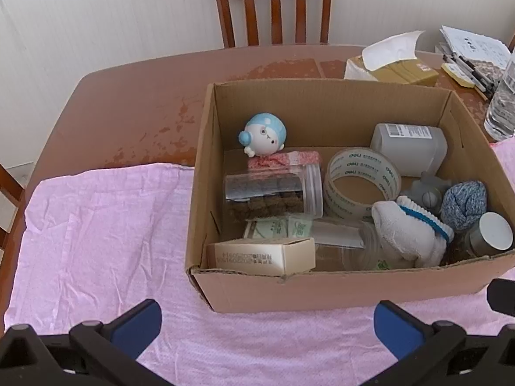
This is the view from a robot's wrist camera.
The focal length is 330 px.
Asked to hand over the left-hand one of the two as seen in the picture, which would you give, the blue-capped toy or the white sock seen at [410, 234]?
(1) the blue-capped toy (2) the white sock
1
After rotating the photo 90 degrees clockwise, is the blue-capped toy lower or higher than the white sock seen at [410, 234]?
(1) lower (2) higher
2
